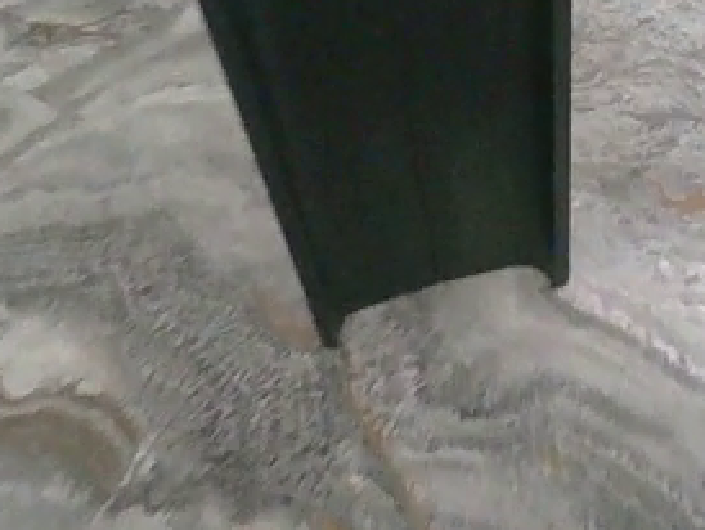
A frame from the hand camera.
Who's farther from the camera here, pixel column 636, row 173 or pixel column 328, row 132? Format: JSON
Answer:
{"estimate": "pixel column 636, row 173"}
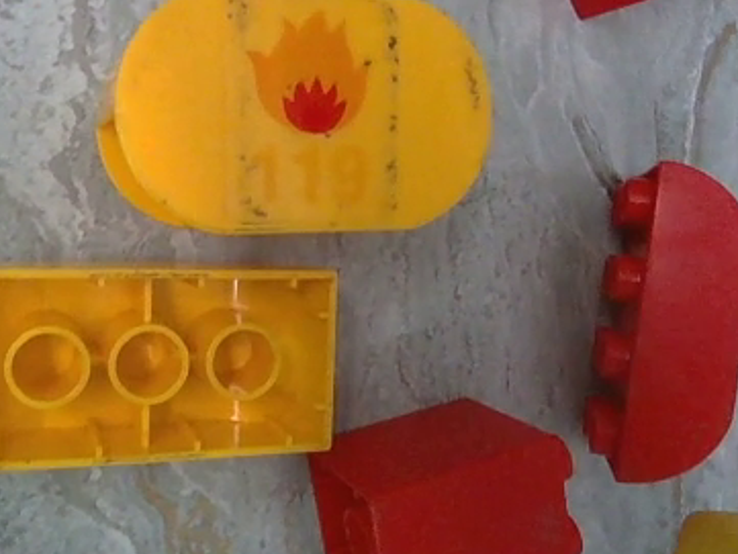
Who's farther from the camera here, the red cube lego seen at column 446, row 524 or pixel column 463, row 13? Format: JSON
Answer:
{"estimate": "pixel column 463, row 13"}
